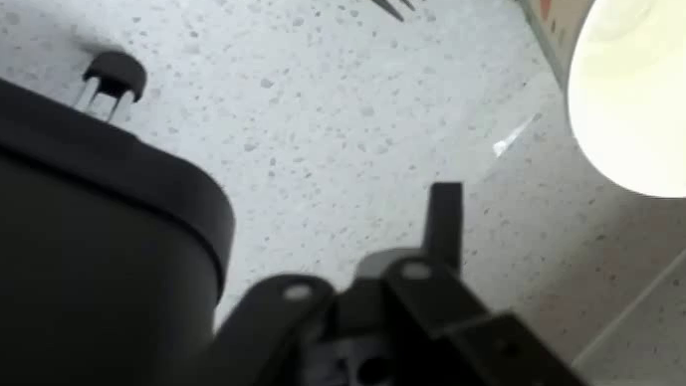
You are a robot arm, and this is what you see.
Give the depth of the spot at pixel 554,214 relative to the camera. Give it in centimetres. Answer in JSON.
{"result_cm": 35.3}
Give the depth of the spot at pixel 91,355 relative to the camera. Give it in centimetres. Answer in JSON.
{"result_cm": 18.1}
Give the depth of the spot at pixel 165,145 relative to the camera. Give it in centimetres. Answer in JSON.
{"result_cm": 31.6}
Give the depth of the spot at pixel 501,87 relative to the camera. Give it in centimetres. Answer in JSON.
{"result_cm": 31.2}
